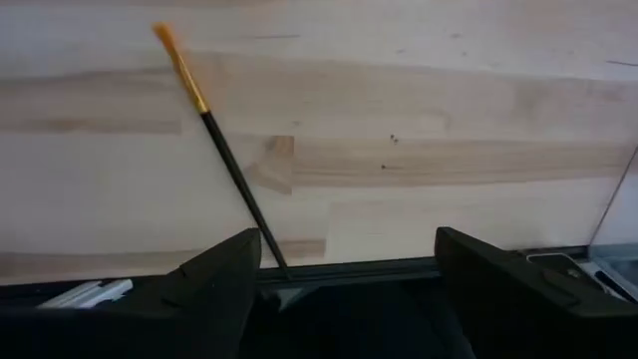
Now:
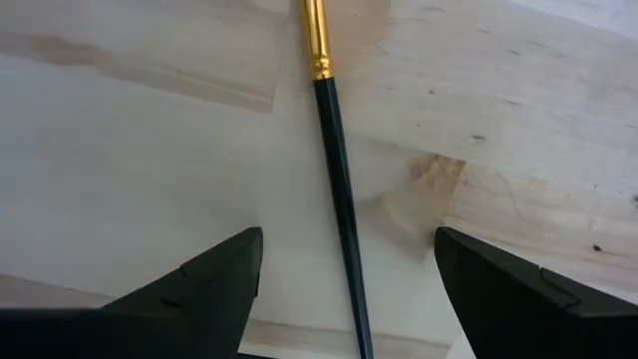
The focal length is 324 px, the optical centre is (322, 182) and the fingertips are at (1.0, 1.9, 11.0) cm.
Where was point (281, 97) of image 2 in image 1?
[184, 124]
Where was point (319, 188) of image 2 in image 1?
[220, 168]
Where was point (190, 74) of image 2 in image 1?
[132, 122]
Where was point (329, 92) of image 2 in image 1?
[210, 120]
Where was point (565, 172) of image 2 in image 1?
[350, 131]
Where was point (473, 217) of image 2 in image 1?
[310, 164]
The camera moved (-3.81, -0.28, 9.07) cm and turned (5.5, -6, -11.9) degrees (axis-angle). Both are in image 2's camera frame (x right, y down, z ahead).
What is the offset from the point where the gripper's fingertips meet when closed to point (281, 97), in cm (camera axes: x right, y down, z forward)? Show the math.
In image 1: (184, 124)
Lens distortion: small
With the camera's turn undone = (184, 124) rotated by (-5.5, 6, 11.9) degrees = (235, 135)
Parallax in x = 235 - 281 = -46 px
Pixels from centre = 235 - 322 = -87 px
Depth = (focal length × move right - pixels from centre × move ahead) / parallax = (324 × (-3.81) - (-87) × 9.07) / (-46) = (-1234.44 - (-789.09)) / (-46) = -445.35 / (-46) = 9.7 cm
Right of the camera = (x - centre x) × depth / focal length = (281 - 322) × 9.7 / 324 = -1.2 cm
Down from the camera = (y - centre y) × depth / focal length = (97 - 182) × 9.7 / 324 = -2.5 cm
Offset = (right, down, depth) - fingertips = (-1.2, -2.5, 9.7) - (1.0, 1.9, 11.0) = (-2.2, -4.4, -1.3) cm
Between the fingers? no
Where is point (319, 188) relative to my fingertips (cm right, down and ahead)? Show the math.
In image 1: (220, 168)
Lens distortion: small
With the camera's turn undone = (220, 168) rotated by (-5.5, 6, 11.9) degrees = (258, 182)
Parallax in x = 258 - 319 = -61 px
Pixels from centre = 258 - 322 = -64 px
Depth = (focal length × move right - pixels from centre × move ahead) / parallax = (324 × (-3.81) - (-64) × 9.07) / (-61) = (-1234.44 - (-580.48)) / (-61) = -653.96 / (-61) = 10.7 cm
Right of the camera = (x - centre x) × depth / focal length = (319 - 322) × 10.7 / 324 = -0.1 cm
Down from the camera = (y - centre y) × depth / focal length = (188 - 182) × 10.7 / 324 = 0.2 cm
Offset = (right, down, depth) - fingertips = (-0.1, 0.2, 10.7) - (1.0, 1.9, 11.0) = (-1.1, -1.7, -0.3) cm
Between the fingers? maybe
